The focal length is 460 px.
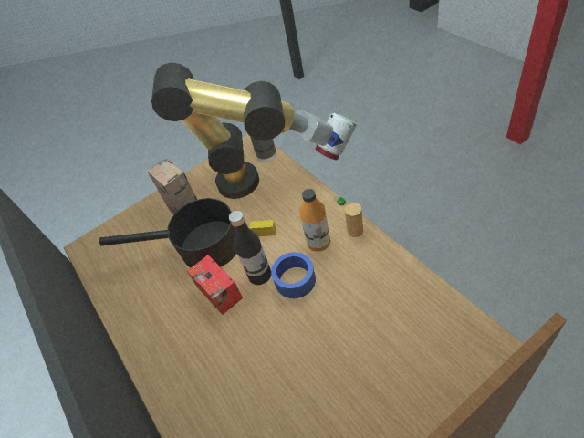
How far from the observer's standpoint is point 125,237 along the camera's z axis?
3.789 feet

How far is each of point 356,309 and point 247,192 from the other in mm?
479

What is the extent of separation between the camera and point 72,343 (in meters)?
0.848

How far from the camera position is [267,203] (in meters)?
1.300

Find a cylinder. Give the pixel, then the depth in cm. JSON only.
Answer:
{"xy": [354, 219], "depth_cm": 112.0}

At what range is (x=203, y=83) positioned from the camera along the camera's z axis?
42.84 inches

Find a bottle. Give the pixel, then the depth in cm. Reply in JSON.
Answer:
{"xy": [314, 222], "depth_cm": 107.6}

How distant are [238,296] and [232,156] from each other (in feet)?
1.216

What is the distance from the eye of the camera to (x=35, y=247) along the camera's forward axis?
42.13 inches

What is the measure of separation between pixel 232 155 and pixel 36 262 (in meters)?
0.522

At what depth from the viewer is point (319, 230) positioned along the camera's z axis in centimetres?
110.4

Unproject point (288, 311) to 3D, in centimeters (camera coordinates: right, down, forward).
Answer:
(-0.7, 21.5, 107.3)

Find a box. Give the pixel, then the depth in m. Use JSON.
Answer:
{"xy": [172, 185], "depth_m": 1.186}

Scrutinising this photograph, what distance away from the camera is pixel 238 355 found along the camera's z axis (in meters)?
1.025

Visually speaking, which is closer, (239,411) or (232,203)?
(239,411)

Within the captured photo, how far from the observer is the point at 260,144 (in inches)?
53.29

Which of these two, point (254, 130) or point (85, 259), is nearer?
point (254, 130)

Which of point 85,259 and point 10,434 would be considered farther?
point 10,434

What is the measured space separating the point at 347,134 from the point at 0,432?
177.1 cm

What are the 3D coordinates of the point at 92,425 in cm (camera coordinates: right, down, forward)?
(-29.0, 30.1, 67.2)
